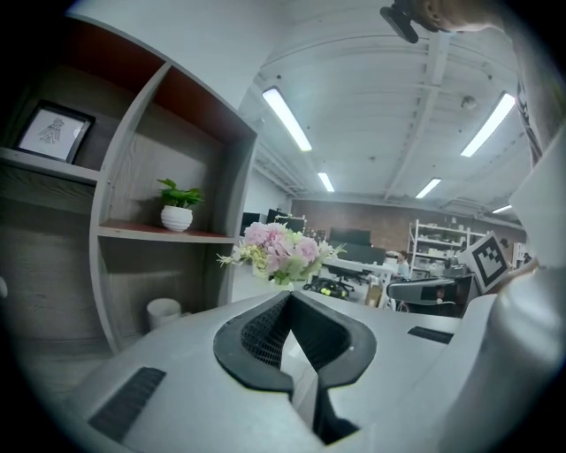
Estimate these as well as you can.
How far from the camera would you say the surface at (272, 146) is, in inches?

109.7 inches

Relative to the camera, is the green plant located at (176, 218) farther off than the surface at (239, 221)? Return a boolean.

False

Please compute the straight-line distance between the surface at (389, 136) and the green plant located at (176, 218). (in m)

2.950 meters

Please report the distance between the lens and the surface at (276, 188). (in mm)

4977 millimeters

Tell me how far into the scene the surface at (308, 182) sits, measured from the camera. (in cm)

460.0 centimeters

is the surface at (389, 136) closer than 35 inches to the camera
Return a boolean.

False

